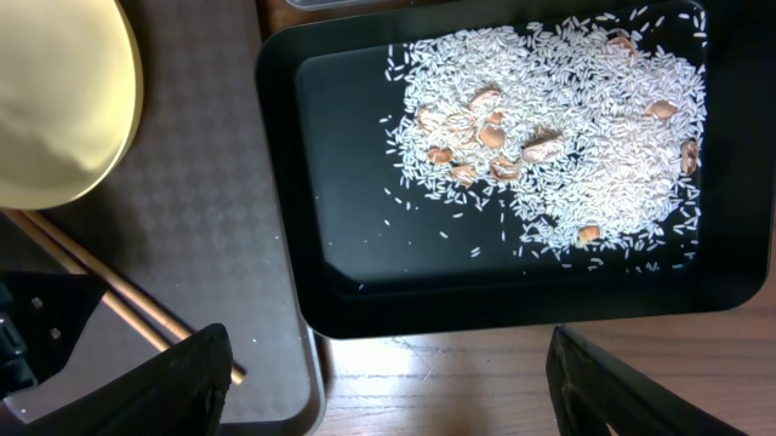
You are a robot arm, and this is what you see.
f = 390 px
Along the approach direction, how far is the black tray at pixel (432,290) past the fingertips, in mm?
159 mm
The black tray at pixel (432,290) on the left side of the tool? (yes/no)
no
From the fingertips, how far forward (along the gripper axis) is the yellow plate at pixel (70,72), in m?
0.206 m
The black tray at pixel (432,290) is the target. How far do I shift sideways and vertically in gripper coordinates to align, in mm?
33 mm right, 91 mm down
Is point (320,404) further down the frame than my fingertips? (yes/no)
yes
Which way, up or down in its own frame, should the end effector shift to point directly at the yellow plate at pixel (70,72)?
up
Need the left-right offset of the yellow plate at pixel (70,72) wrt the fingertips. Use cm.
21.3 cm left
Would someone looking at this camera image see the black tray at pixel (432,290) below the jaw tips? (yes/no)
no
